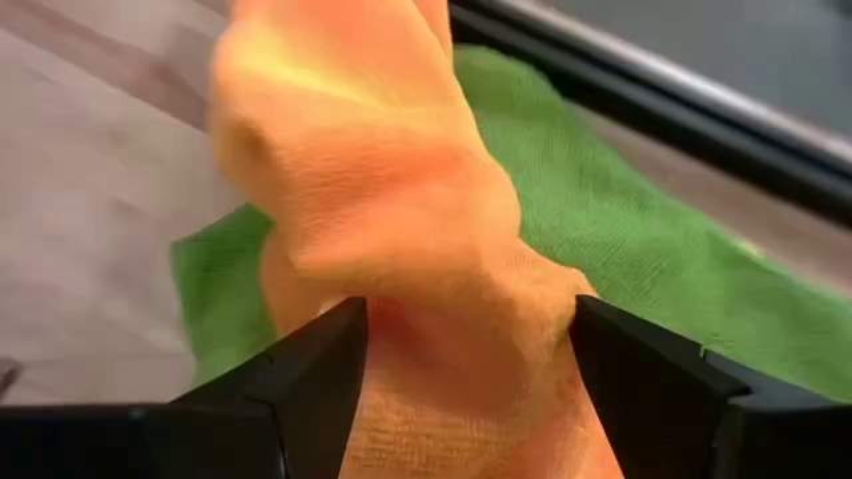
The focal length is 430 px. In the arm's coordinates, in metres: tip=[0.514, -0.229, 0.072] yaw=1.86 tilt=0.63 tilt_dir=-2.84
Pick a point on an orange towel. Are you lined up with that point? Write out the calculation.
Orange towel: at (400, 226)
Where the gripper would land, going straight down: (474, 315)
Offset right in the picture ≈ -0.019 m
Offset up in the picture ≈ 0.021 m
Picture right, in the arm's axes = (cos(yaw), sin(yaw)) = (cos(1.86), sin(1.86)) = (-0.285, 0.958)
Picture up, in the arm's axes = (-sin(yaw), cos(yaw)) = (-0.958, -0.285)
Move = offset right × picture right + offset up × picture up = -0.019 × (-0.285, 0.958) + 0.021 × (-0.958, -0.285) = (-0.015, -0.024) m
Goal = tip + move = (0.514, -0.229) + (-0.015, -0.024) = (0.499, -0.253) m
Length of the move = √((-0.015)² + (-0.024)²) = 0.028 m
Lined up (within 0.02 m)? 0.028 ≥ 0.02, so no
